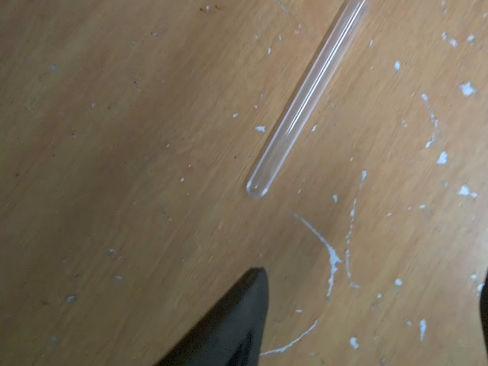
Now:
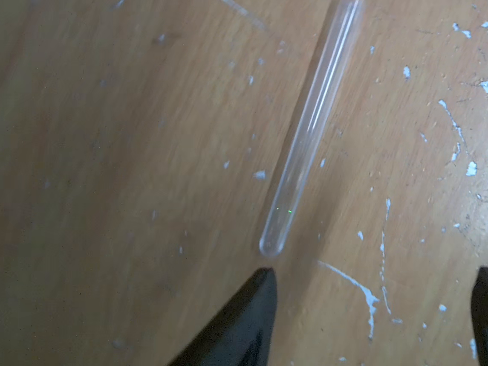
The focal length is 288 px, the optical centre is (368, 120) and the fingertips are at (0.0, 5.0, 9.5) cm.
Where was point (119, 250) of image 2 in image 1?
[133, 170]
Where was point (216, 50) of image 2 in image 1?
[246, 23]
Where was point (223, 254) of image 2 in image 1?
[216, 190]
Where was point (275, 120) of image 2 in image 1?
[281, 86]
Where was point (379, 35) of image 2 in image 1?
[379, 32]
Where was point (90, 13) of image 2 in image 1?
out of view
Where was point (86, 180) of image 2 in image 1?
[123, 108]
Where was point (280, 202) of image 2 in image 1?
[271, 155]
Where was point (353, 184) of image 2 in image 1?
[336, 152]
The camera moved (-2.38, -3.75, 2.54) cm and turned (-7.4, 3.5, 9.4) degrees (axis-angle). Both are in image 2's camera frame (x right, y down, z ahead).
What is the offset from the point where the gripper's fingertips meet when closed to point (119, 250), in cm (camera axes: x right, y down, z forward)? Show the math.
Match in image 1: (133, 170)
Lens distortion: small
With the camera's turn undone = (133, 170) rotated by (7.4, -3.5, -9.4) degrees = (117, 174)
Shift in y = 174 - 250 = -76 px
Pixels from centre = 174 - 120 = 54 px
Depth = (focal length * move down - pixels from centre * move ahead) / shift = (288 * (-3.75) - 54 * 2.54) / (-76) = (-1080 - 137.16) / (-76) = -1217.16 / (-76) = 16.0 cm
Right of the camera ~ -14.0 cm
Down from the camera ~ 6.8 cm
From the fingertips = (right, down, depth) - fingertips = (-14.0, 6.8, 16.0) - (0.0, 5.0, 9.5) = (-14.0, 1.8, 6.5) cm
Between the fingers? no
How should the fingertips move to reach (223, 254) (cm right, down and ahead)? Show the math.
Match in image 1: (216, 190)
Lens distortion: small
With the camera's turn undone = (216, 190) rotated by (7.4, -3.5, -9.4) degrees = (208, 179)
Shift in y = 179 - 254 = -75 px
Pixels from centre = 179 - 120 = 59 px
Depth = (focal length * move down - pixels from centre * move ahead) / shift = (288 * (-3.75) - 59 * 2.54) / (-75) = (-1080 - 149.86) / (-75) = -1229.86 / (-75) = 16.4 cm
Right of the camera ~ -8.3 cm
Down from the camera ~ 7.2 cm
From the fingertips = (right, down, depth) - fingertips = (-8.3, 7.2, 16.4) - (0.0, 5.0, 9.5) = (-8.3, 2.2, 6.9) cm
Between the fingers? no
